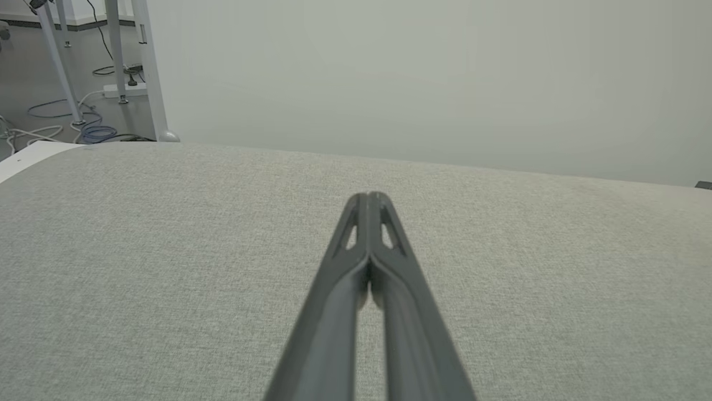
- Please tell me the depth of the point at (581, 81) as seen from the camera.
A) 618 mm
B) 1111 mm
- A) 618 mm
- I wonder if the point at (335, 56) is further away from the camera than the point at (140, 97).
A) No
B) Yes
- A) No
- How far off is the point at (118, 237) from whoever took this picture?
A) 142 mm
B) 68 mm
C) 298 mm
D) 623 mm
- C) 298 mm
